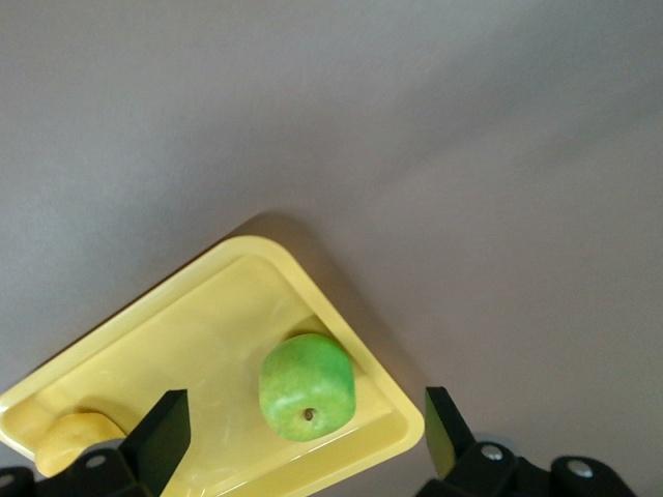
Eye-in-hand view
Input: Distance from the jaw tips to the tray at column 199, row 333 along the approach axis?
Output: 187 millimetres
Input: Sideways distance, fingertips to the green apple?
Output: Left: 8 millimetres
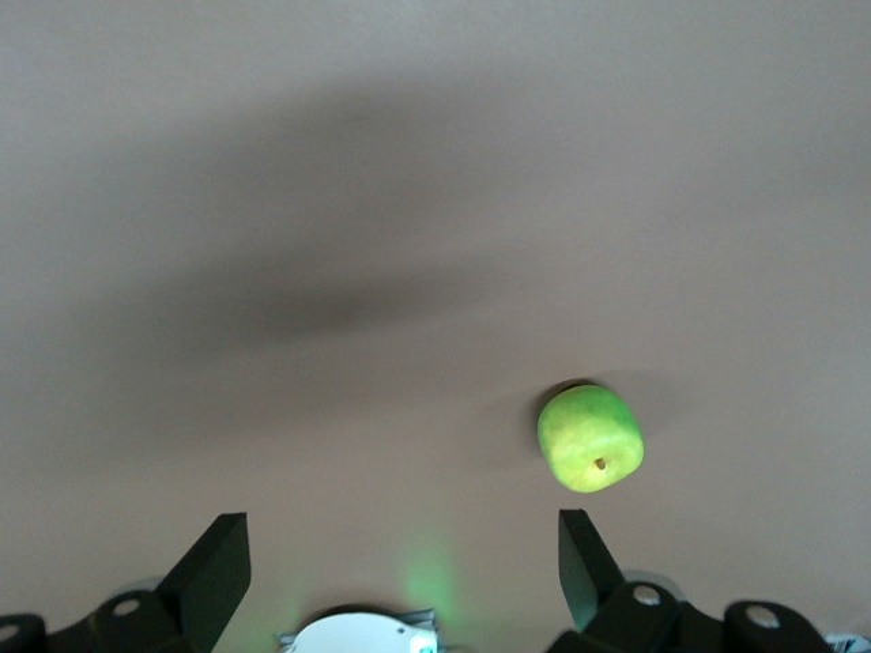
Input: Distance from the jaw tips to the green apple along the approach axis?
Output: 221 millimetres
Input: Sideways distance, fingertips to the green apple?
Output: Right: 126 millimetres
